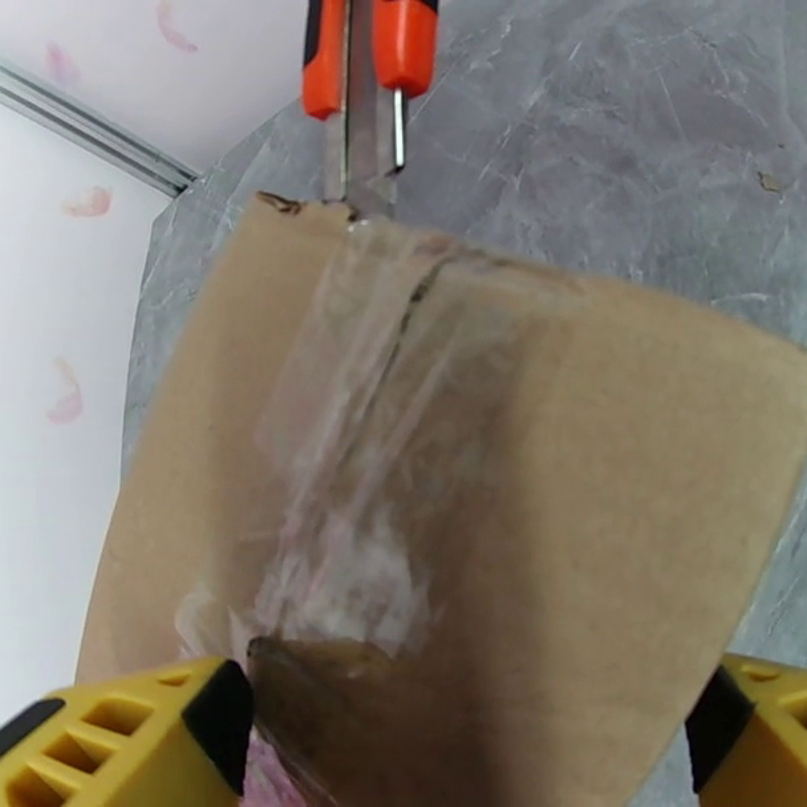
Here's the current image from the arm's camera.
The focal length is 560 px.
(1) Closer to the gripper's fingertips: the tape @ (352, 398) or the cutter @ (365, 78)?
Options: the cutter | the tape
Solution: the tape
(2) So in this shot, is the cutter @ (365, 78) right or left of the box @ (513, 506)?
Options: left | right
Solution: left
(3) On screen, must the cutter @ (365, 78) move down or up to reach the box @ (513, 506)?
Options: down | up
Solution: down
